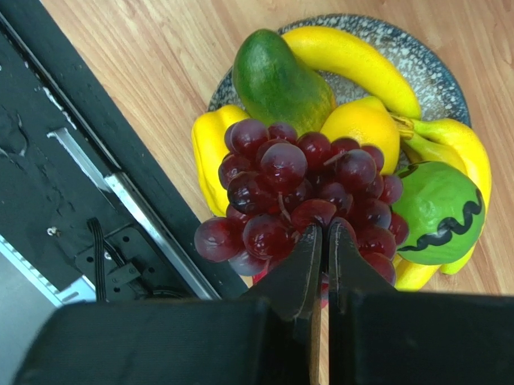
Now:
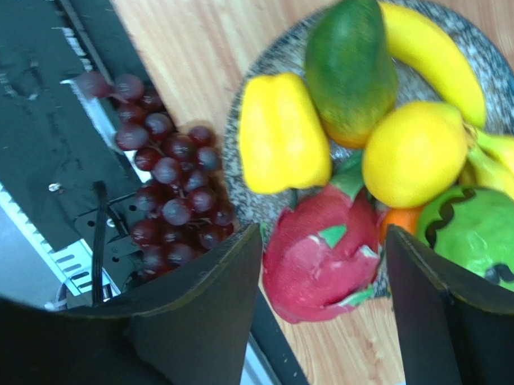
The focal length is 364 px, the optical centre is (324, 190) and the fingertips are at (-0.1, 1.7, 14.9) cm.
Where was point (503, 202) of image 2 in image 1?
[441, 168]
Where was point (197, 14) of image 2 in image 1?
[159, 58]
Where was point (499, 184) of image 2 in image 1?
[443, 160]
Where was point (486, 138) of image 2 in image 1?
[423, 125]
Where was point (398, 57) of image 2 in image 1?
[327, 69]
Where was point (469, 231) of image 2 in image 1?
[416, 196]
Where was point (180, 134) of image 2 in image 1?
[159, 166]
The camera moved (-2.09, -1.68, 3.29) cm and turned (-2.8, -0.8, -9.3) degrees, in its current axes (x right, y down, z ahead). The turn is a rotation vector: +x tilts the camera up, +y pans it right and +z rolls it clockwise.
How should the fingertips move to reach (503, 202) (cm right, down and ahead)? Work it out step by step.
Match in image 1: (441, 168)
Lens distortion: small
With the camera's turn undone = (441, 168) rotated by (2.8, 0.8, 9.3) degrees = (450, 170)
Disparity in x = 450 − 503 = -53 px
Pixels from centre = 450 − 324 = 126 px
Depth = (focal length × move right − pixels from centre × move ahead) ÷ disparity = (364 × (-2.09) − 126 × 3.29) ÷ (-53) = (-760.76 − 414.54) ÷ (-53) = -1175.3 ÷ (-53) = 22.2 cm
Right of the camera = (x − centre x) × depth ÷ focal length = (503 − 324) × 22.2 ÷ 364 = 10.9 cm
Down from the camera = (y − centre y) × depth ÷ focal length = (202 − 190) × 22.2 ÷ 364 = 0.7 cm
From the fingertips = (right, down, depth) − fingertips = (10.9, 0.7, 22.2) − (-0.1, 1.7, 14.9) = (11.0, -1.0, 7.3) cm
Between the fingers? no
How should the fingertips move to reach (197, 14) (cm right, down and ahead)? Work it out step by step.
Match in image 1: (159, 58)
Lens distortion: small, but the shift is too small to rely on once the turn is undone
Depth ≈ 28.1 cm
Right of the camera = (x − centre x) × depth ÷ focal length = (197 − 324) × 28.1 ÷ 364 = -9.8 cm
Down from the camera = (y − centre y) × depth ÷ focal length = (14 − 190) × 28.1 ÷ 364 = -13.6 cm
From the fingertips = (right, down, depth) − fingertips = (-9.8, -13.6, 28.1) − (-0.1, 1.7, 14.9) = (-9.7, -15.3, 13.2) cm
Between the fingers? no
